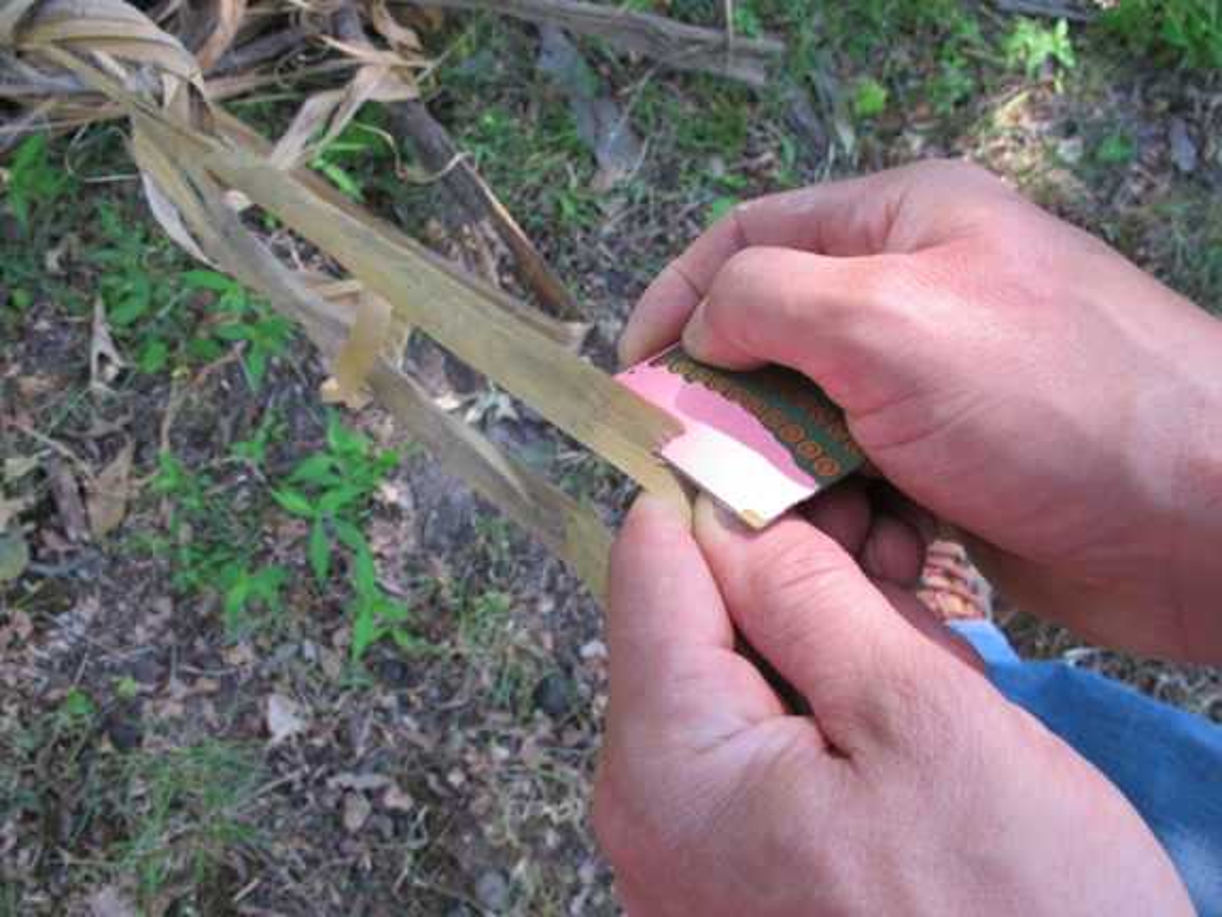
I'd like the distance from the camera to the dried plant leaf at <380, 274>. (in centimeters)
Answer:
35.6cm
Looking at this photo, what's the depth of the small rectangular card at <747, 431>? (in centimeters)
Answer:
32.6cm
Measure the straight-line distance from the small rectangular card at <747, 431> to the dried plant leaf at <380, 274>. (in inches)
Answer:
4.0in
